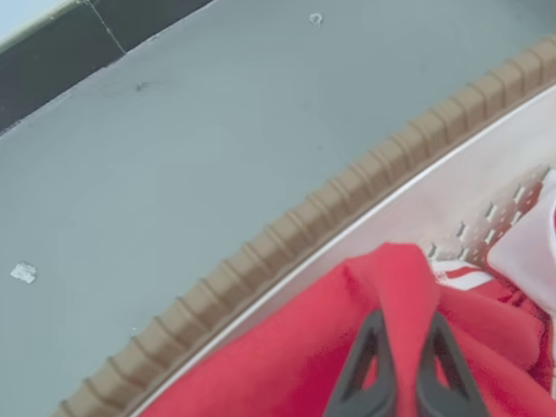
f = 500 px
Question: Could you tell me how far apart the surface at column 29, row 197 and the surface at column 281, row 198 really are? Measure in cm.
Answer: 16.1

Question: From the camera, how far is the surface at column 471, row 154? Measure in cm.
Answer: 12.5

Question: What's the z-distance of the surface at column 127, row 255 from the camera? Measure in cm.
Answer: 31.5

Question: Which has the lower depth value, the surface at column 169, row 295 or the surface at column 29, row 197?
Answer: surface at column 169, row 295

Question: Distance of the surface at column 169, row 295 relative to the surface at column 471, row 154? Measure in cm.
Answer: 21.0

Question: What distance is there between the surface at column 110, row 19 and the surface at column 190, row 368? Measure in cm.
Answer: 31.8

Question: Say whether the surface at column 190, row 368 sits closer to the lens than the surface at column 281, row 198 does.
Answer: Yes

Question: Give me the depth of the surface at column 110, row 19. Measure in cm.
Answer: 37.7

